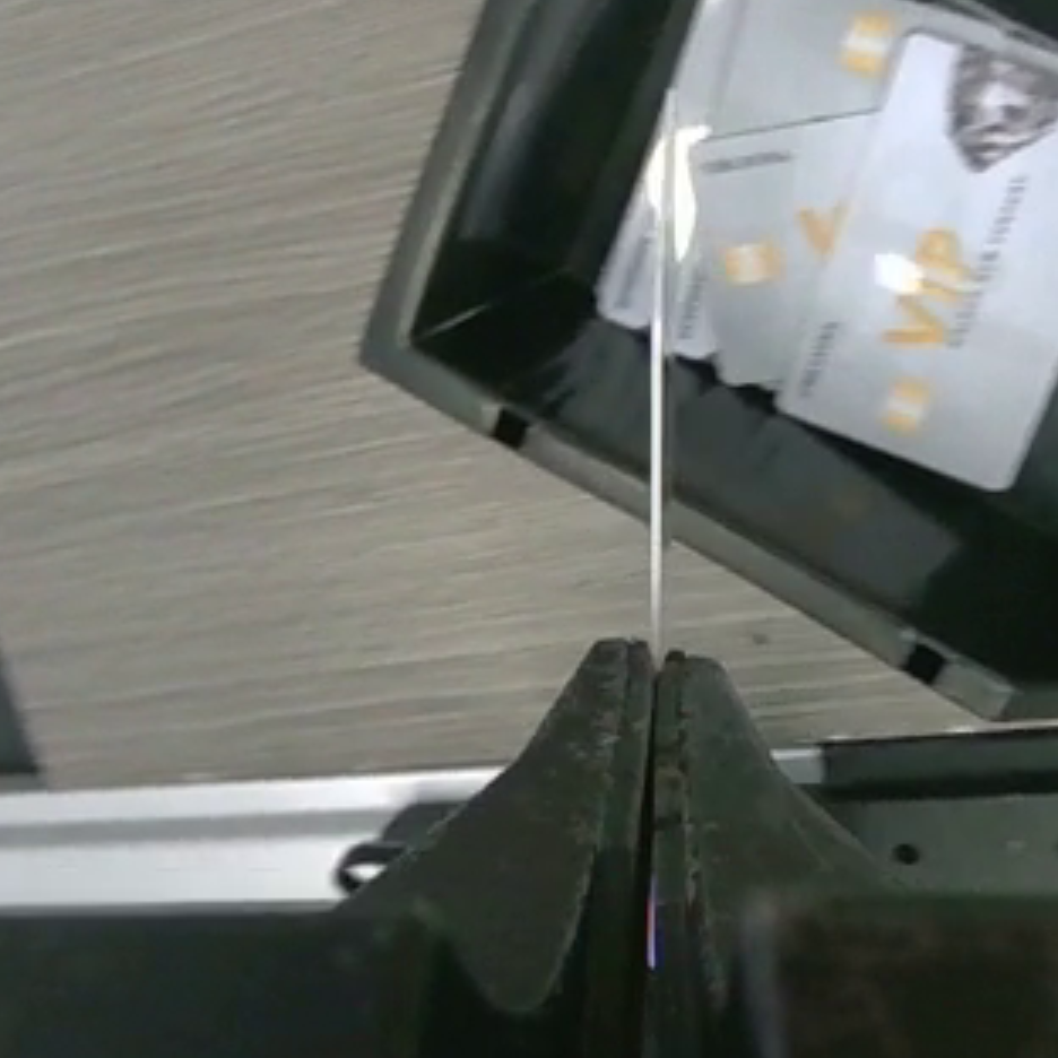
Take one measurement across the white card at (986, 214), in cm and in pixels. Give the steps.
Physical span ≈ 8.3 cm
Opposite edges: (900, 455), (1034, 82)
Span in the image = sqrt((1034 - 900)^2 + (455 - 82)^2) = 396 px
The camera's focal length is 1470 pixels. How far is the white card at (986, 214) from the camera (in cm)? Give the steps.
Depth = focal length * physical span / span in the image = 1470 * 8.3 / 396 = 30.8 cm
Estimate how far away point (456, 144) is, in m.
0.27
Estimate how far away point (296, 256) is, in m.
0.37
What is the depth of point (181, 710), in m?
0.43
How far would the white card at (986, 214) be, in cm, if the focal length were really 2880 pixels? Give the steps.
Depth = focal length * physical span / span in the image = 2880 * 8.3 / 396 = 60.4 cm
